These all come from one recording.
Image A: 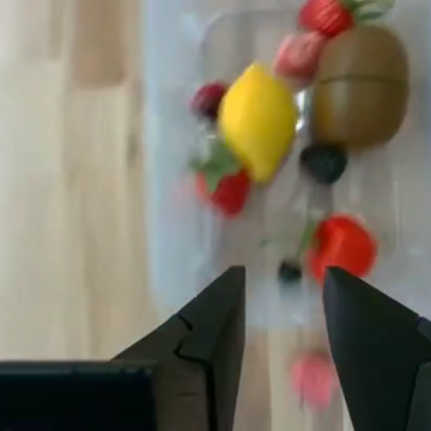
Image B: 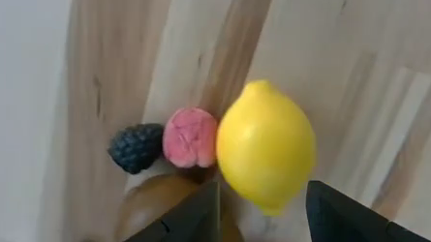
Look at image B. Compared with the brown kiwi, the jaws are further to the right in the image.
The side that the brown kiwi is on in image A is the right.
